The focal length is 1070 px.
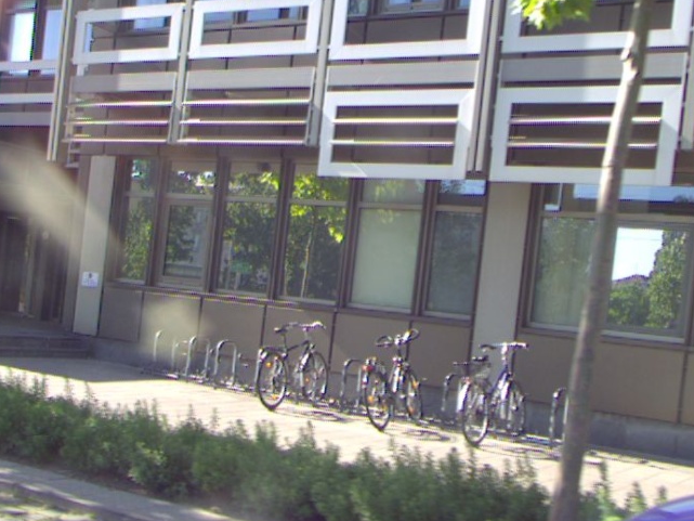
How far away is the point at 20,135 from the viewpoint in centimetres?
2296

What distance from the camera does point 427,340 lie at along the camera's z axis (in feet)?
48.3

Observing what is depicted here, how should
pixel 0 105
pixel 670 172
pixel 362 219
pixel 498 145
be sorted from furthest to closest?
pixel 0 105 → pixel 362 219 → pixel 498 145 → pixel 670 172

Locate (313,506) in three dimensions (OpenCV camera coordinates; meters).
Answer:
(-0.24, 1.64, 7.29)

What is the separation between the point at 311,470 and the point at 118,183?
467 inches

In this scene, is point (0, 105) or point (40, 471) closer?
point (40, 471)

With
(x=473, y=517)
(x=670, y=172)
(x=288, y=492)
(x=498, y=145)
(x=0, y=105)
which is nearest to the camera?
(x=473, y=517)

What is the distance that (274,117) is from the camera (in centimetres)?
1648

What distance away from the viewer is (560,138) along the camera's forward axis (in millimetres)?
14090

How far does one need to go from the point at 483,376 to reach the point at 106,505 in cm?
796

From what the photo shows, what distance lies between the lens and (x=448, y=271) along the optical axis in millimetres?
14958

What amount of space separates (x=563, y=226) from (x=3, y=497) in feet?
29.7

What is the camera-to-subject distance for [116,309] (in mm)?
17784

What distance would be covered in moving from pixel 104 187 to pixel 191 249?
199cm

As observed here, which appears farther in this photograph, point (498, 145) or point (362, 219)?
point (362, 219)

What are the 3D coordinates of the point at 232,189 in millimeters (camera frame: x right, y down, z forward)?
(-1835, -1080, 17075)

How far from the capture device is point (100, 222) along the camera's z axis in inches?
717

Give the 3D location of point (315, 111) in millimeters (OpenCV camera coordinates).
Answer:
(-450, -1951, 14813)

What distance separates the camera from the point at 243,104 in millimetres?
15338

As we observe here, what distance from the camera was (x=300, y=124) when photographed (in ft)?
48.9

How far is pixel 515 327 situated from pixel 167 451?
7393 mm

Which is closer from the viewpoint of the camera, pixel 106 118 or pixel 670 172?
pixel 670 172

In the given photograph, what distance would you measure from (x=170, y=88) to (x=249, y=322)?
3.61m
